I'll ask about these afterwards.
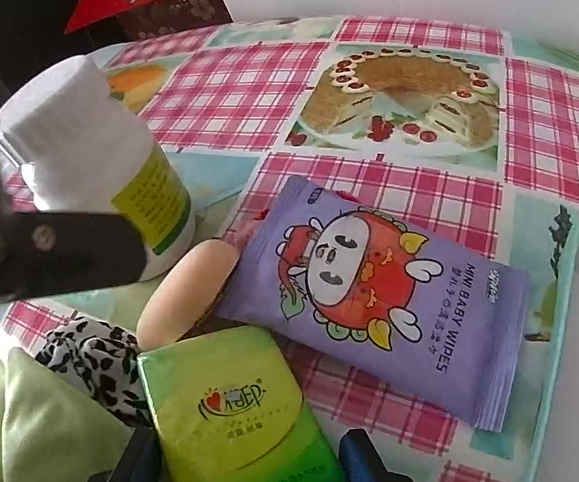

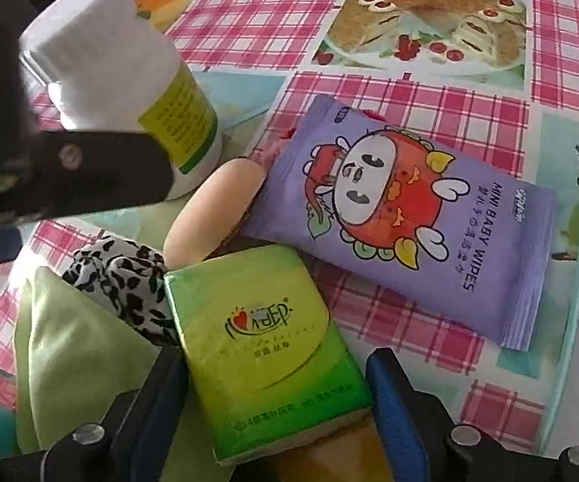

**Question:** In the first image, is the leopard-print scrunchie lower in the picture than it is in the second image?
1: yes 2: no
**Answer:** 1

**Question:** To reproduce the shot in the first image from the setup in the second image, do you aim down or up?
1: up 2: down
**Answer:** 1

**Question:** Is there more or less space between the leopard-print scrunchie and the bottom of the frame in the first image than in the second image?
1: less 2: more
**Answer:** 1

